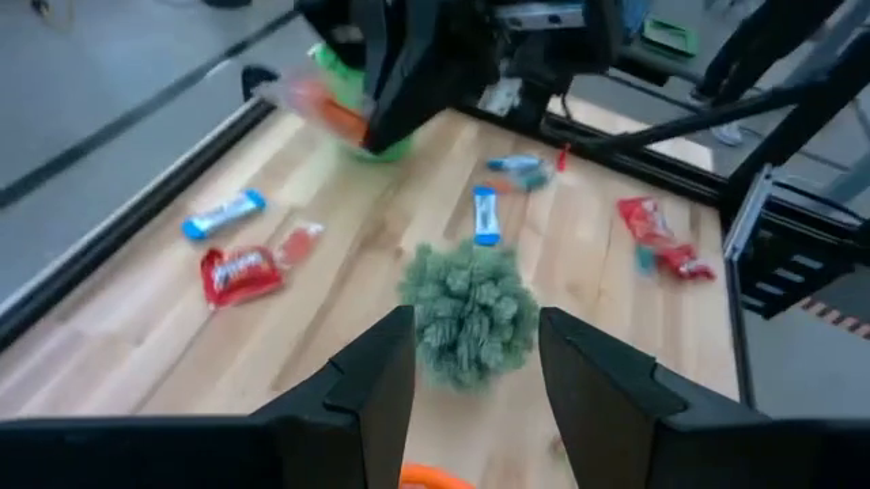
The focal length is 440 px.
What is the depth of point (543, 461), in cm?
43.1
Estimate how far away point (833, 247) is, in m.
0.708
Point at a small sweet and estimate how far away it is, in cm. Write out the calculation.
Pixel: (200, 224)
Edge pixels: (185, 233), (262, 195)
Apparent span = √((262 - 185)² + (233 - 195)²) = 86 px
True span ≈ 9.7 cm
Distance = focal length · true span / apparent span = 440 · 9.7 / 86 = 49.6 cm
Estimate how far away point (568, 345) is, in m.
0.086
